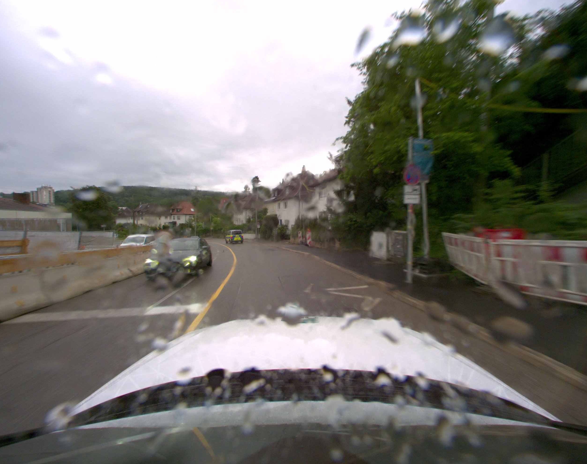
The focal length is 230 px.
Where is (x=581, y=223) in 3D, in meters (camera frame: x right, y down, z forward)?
(6.06, -0.19, 4.68)

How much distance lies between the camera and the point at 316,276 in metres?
8.28

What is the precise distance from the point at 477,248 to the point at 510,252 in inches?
25.9

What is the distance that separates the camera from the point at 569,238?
13.3 ft

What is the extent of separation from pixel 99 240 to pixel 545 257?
22.6 m

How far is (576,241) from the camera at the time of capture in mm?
4012

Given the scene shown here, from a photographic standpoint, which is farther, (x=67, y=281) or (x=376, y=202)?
(x=376, y=202)

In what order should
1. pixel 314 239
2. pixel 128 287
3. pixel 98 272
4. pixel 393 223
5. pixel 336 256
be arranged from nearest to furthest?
pixel 98 272, pixel 128 287, pixel 336 256, pixel 393 223, pixel 314 239

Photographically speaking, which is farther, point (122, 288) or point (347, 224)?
point (347, 224)

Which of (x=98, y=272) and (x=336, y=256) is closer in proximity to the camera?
(x=98, y=272)

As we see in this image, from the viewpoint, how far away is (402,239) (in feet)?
29.2

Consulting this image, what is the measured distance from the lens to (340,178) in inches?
416

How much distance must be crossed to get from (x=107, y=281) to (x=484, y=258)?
1054 centimetres

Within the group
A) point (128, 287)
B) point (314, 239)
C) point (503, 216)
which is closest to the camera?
point (503, 216)

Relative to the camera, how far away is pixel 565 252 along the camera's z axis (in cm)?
360

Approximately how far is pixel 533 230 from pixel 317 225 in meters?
15.7

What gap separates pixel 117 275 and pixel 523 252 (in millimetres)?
11221

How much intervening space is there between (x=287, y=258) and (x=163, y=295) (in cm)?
827

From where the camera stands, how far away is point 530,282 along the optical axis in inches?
186

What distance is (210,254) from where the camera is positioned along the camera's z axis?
1076 cm

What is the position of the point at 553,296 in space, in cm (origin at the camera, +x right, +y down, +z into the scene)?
(437, 106, 376)

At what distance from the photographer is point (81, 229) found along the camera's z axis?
56015 millimetres

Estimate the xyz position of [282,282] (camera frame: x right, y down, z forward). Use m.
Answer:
(-0.36, 1.65, 7.57)
